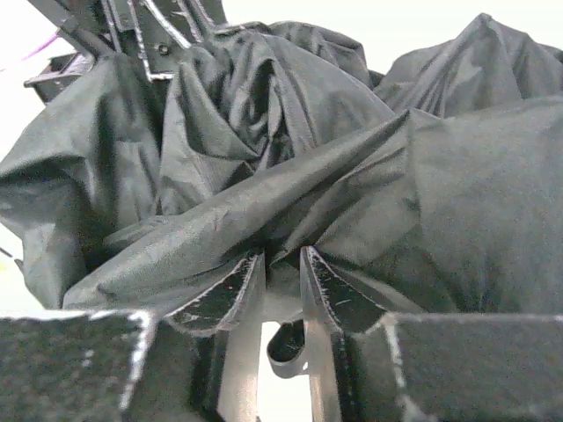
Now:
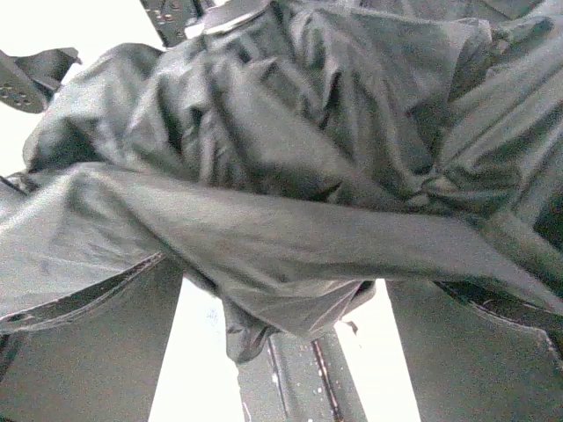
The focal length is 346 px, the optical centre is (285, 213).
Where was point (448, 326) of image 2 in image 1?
on the gripper
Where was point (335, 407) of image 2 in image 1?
out of view
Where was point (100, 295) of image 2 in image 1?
on the gripper
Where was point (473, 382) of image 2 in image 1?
on the gripper
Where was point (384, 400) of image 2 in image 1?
out of view
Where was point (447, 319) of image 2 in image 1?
on the gripper
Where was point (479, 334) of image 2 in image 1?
on the gripper
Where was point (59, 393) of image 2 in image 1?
on the gripper
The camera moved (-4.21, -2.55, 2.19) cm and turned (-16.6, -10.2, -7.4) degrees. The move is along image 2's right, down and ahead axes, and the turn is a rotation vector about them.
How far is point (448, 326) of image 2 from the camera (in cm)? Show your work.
Same point in image 1: it moves with the camera, so can't triangulate
Depth by eye: about 9.2 cm
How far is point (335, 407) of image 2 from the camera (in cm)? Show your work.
Same point in image 1: out of view, so can't triangulate
Depth by eye: about 43.2 cm
